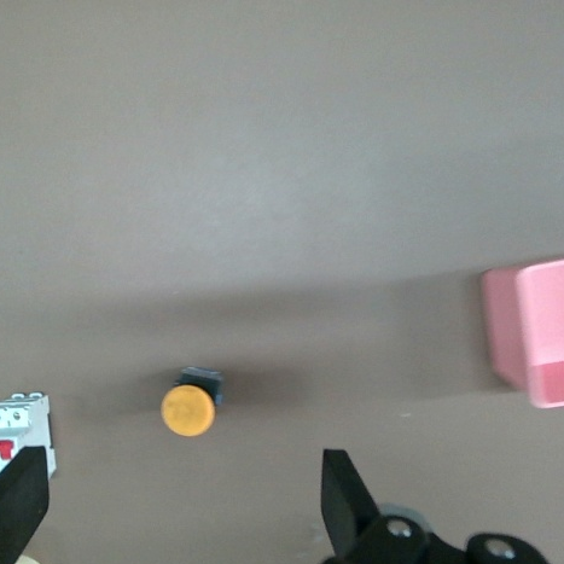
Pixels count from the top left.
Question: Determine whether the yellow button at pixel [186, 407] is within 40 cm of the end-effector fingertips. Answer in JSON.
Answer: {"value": true}

